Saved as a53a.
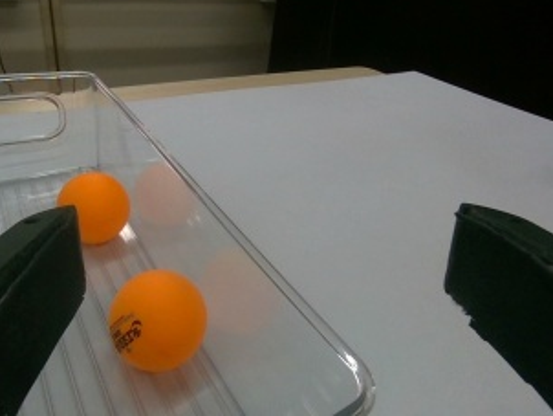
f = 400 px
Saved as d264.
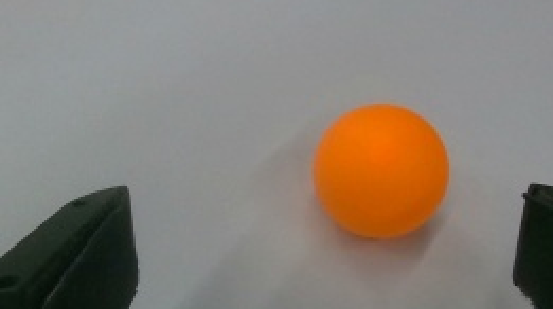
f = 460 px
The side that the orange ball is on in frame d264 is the right.
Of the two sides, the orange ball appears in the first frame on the left.
